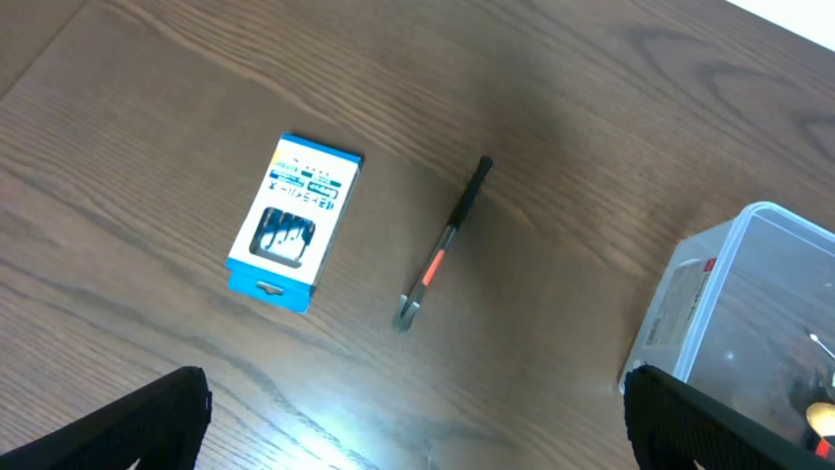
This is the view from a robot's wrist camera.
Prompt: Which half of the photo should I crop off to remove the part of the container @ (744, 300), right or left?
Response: right

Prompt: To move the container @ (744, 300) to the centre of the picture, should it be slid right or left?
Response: left

